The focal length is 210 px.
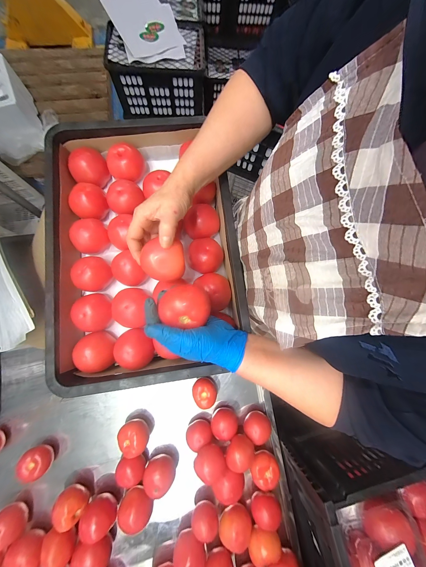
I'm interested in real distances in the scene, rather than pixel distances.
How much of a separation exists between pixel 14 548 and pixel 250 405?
592 millimetres

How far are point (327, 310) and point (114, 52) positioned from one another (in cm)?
163.4

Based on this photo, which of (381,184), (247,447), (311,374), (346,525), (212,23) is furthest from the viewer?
(212,23)

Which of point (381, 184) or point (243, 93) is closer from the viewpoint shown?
point (381, 184)

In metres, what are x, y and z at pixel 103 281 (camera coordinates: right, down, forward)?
(-0.206, -0.002, 0.391)

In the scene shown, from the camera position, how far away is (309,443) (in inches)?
20.21

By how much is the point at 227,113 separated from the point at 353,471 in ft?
2.239

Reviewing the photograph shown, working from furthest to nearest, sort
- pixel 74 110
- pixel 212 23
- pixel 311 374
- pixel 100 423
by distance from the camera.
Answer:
pixel 74 110 > pixel 212 23 > pixel 100 423 > pixel 311 374

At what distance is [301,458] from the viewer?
466mm

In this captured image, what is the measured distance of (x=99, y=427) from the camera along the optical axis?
21.52 inches

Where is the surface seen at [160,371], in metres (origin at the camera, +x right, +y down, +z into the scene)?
(-0.087, 0.146, 0.342)

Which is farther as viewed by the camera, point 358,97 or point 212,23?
point 212,23

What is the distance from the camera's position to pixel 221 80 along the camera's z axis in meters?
1.437

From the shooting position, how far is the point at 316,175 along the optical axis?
0.197m

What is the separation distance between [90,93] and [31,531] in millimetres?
2792

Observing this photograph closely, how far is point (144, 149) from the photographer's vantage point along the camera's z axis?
1.490 feet

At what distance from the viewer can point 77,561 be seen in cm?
44.9

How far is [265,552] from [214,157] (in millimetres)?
783

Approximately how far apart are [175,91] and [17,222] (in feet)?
4.513

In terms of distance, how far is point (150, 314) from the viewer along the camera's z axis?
12.04 inches

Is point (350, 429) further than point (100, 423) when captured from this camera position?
No

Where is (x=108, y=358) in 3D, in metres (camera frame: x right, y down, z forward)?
(-0.185, 0.134, 0.368)

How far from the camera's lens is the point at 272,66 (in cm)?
26.3
